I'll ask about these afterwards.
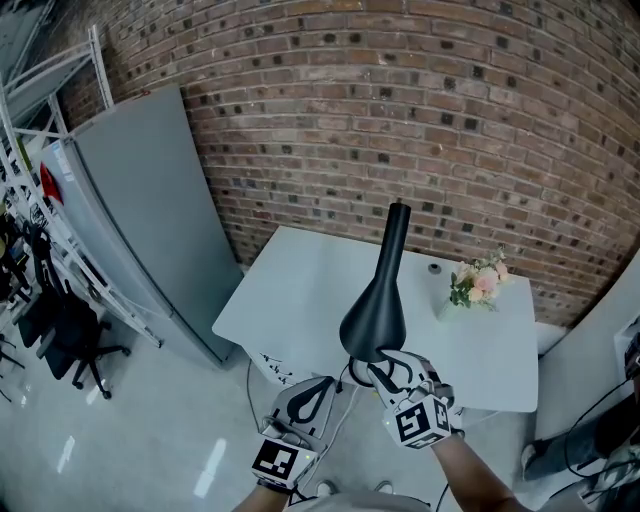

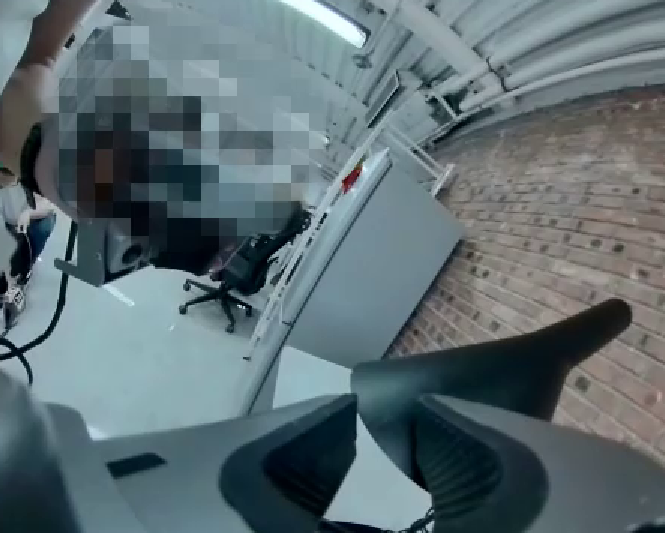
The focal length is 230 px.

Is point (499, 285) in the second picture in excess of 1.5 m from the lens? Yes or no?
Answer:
no
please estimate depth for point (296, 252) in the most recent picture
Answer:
approx. 1.46 m
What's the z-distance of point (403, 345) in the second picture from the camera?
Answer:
approx. 1.08 m
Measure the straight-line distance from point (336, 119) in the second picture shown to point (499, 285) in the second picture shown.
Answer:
approx. 3.99 m
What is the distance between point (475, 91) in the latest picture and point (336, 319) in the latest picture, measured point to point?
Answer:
approx. 1.85 m
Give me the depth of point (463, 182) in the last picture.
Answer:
approx. 1.29 m
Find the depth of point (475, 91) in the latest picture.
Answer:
approx. 1.23 m
